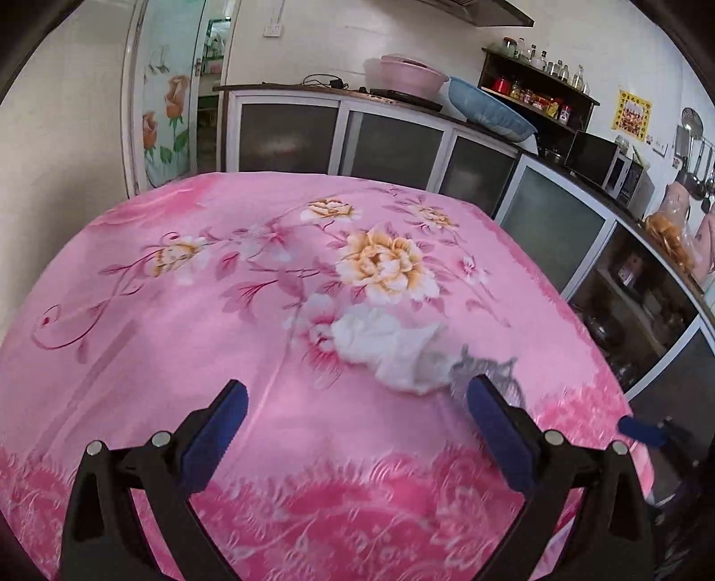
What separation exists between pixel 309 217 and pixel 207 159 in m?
2.40

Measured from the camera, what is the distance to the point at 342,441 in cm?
17.2

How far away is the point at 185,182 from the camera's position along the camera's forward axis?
40.1 cm

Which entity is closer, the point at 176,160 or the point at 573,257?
the point at 573,257

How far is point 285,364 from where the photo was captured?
20.8 centimetres

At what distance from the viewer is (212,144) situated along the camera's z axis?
2021mm

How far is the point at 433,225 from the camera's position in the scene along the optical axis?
457 mm

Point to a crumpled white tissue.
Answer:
(384, 344)

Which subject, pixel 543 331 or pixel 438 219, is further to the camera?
pixel 438 219

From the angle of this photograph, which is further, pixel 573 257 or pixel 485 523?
pixel 573 257

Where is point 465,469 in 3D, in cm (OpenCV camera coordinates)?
(8.0, 12.2, 16.6)

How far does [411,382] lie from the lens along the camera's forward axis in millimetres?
215

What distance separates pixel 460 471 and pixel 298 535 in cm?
12.1

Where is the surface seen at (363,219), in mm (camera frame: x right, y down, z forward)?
(11, -129, 409)

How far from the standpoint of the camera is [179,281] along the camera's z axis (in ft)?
0.77

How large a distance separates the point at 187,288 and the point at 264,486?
0.638ft

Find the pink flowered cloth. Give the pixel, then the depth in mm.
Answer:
[179,340], 194 mm

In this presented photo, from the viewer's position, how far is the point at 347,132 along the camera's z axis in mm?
920

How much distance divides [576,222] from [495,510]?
4.017 feet
